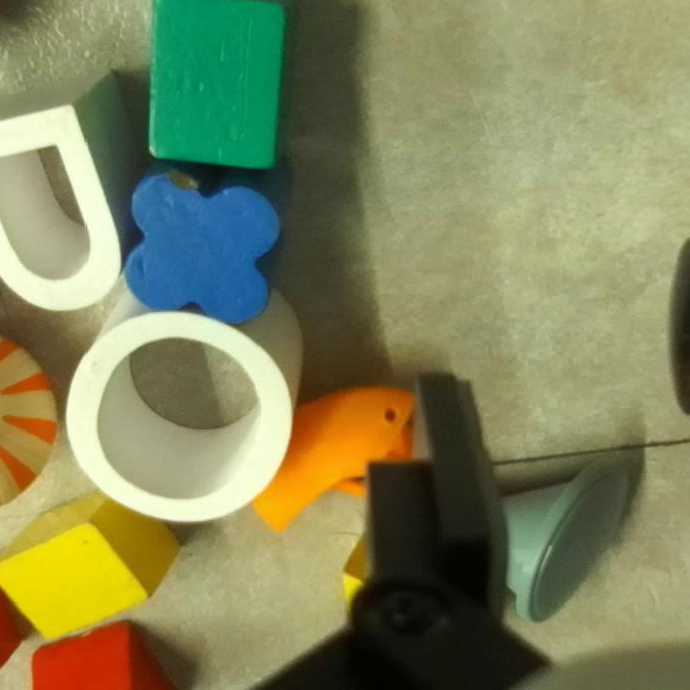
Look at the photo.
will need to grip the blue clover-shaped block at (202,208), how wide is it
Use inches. 1.4 inches
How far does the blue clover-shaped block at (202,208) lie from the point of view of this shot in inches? 10.4 inches
